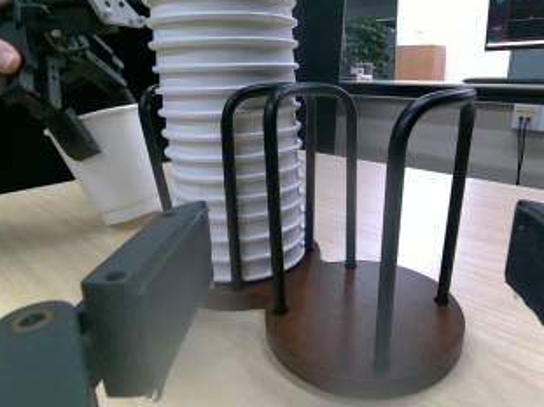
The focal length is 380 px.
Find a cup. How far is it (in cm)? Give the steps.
Location: (114, 175)
Endpoints: (88, 113), (124, 221)
Span in the image = sqrt((124 - 88)**2 + (221 - 113)**2) = 114 px
Real span ~ 9.5 cm
Distance from the camera = focal length * real span / span in the image = 380 * 9.5 / 114 = 31.7 cm
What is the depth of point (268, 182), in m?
0.186
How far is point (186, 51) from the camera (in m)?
0.197
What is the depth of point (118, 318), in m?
0.066
